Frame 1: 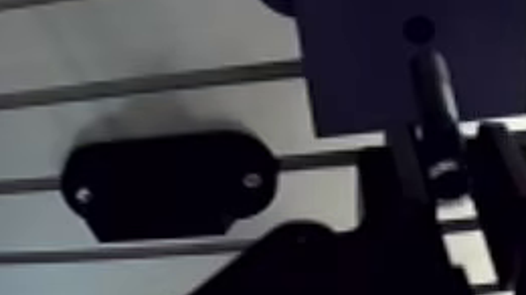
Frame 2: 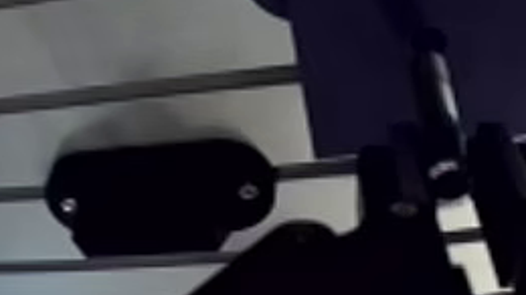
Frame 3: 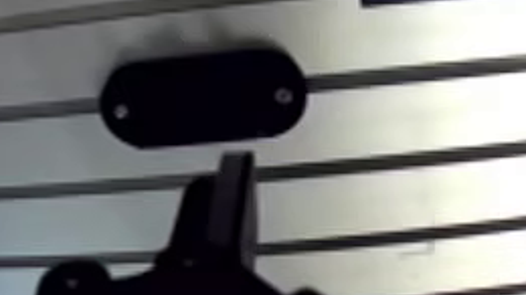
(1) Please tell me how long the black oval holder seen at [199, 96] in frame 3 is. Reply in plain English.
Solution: Around 105mm long.
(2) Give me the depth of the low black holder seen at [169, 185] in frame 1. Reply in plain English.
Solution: 346mm, roughly.
